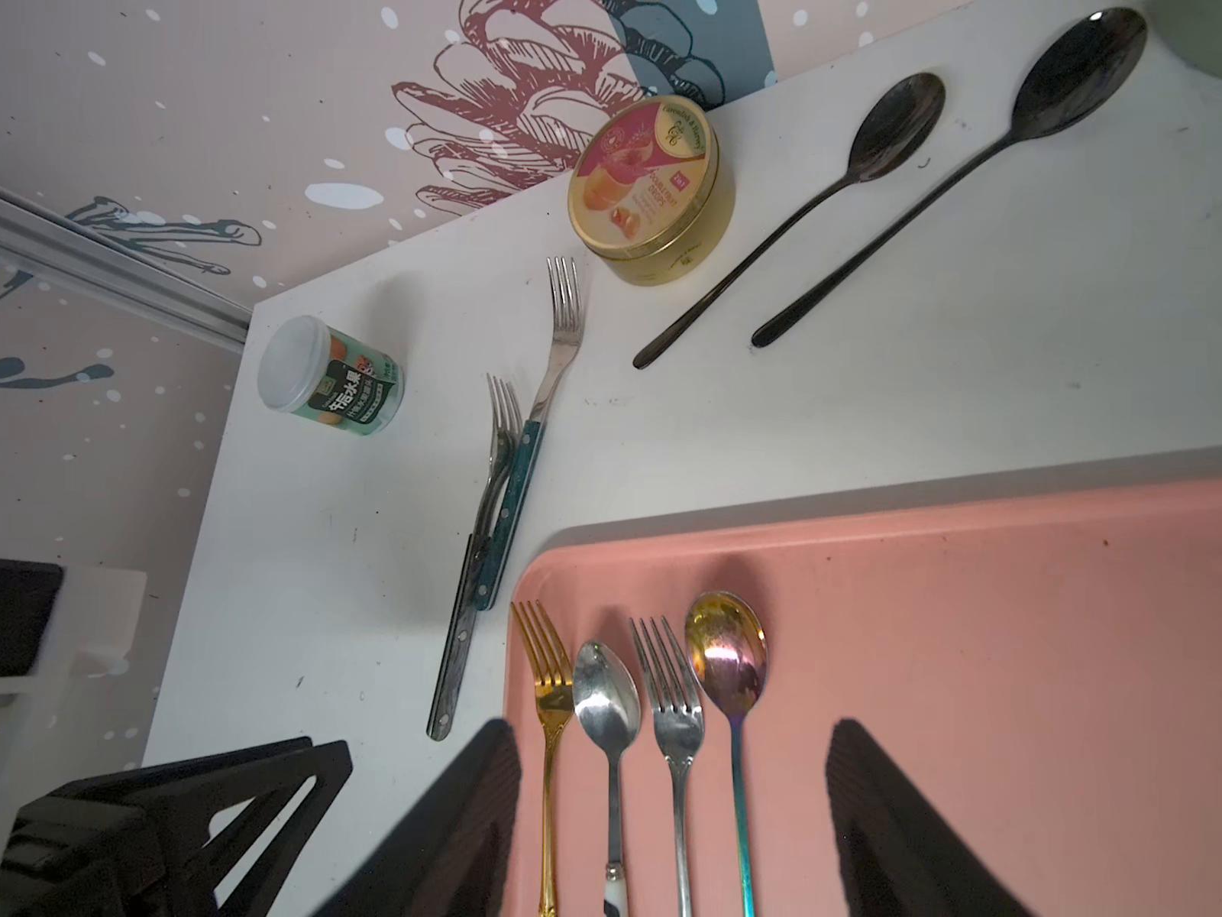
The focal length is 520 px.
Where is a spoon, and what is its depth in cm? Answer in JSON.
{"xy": [1083, 68], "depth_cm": 23.9}
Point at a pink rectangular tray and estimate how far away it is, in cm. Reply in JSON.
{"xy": [1119, 666], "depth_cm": 19.1}
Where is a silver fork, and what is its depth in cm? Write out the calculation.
Pixel: (569, 319)
Endpoints: (509, 550), (573, 260)
Apparent size = √((573 - 509)² + (550 - 260)²) = 297 px
Actual size ≈ 19.2 cm
Depth = focal length × actual size / apparent size = 520 × 19.2 / 297 = 33.6 cm
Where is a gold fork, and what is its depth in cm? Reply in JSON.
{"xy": [538, 632], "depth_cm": 28.2}
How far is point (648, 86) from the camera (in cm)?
35.3
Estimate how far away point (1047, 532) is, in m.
0.21
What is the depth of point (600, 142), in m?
0.33
